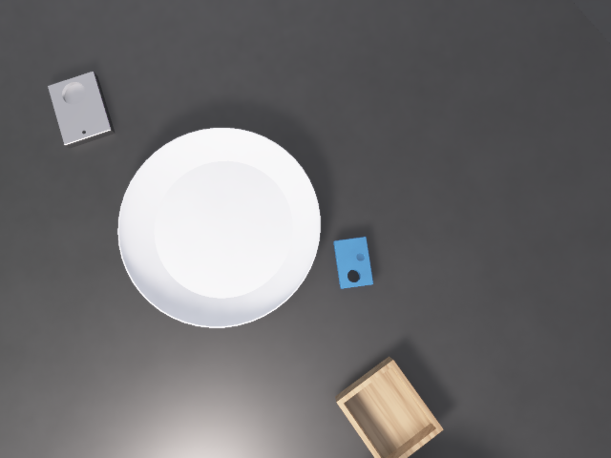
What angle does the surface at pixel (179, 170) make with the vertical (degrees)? 60 deg
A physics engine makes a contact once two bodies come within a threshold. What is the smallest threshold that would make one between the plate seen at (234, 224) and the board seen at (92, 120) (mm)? 78 millimetres
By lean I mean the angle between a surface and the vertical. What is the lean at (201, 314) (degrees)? 50 deg
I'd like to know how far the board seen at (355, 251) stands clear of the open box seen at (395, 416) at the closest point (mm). 92 millimetres
